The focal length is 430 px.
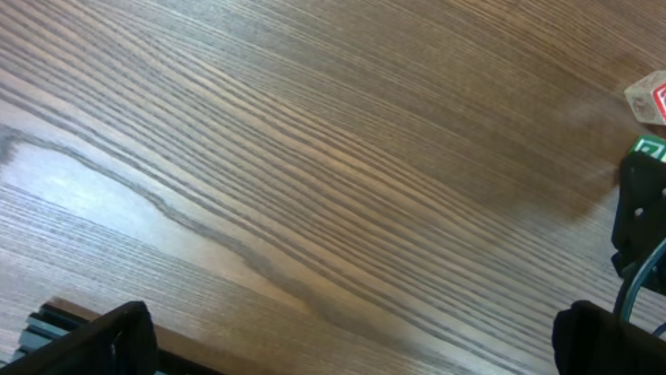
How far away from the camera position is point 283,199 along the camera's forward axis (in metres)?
0.338

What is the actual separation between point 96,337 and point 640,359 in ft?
0.313

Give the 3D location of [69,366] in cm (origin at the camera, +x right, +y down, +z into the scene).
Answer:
(-4.3, 2.9, 7.4)

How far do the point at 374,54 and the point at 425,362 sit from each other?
10.30 inches

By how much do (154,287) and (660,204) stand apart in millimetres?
367

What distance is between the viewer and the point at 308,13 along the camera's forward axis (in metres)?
0.306

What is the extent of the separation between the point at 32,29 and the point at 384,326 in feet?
1.147

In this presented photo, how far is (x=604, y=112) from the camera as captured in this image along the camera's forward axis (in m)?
0.316

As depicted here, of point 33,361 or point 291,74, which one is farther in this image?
point 291,74

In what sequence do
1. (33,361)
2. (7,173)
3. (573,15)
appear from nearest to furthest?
(33,361)
(573,15)
(7,173)

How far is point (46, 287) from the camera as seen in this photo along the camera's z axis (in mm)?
360

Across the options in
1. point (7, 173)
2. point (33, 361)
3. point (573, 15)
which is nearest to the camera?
point (33, 361)

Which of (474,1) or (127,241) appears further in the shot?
(127,241)

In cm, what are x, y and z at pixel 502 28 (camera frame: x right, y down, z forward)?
(12.5, -11.8, 30.4)

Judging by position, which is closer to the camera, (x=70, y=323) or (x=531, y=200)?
(x=531, y=200)

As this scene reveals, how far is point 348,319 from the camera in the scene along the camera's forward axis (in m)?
0.362

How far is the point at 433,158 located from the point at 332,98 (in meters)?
0.091

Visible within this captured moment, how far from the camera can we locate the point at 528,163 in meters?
0.327

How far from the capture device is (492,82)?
31.3 cm

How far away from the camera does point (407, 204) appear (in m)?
0.337

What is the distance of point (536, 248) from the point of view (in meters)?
0.343

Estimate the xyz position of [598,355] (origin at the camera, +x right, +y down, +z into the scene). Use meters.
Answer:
(0.053, 0.033, 0.082)

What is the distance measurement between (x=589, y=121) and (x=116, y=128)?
0.362m
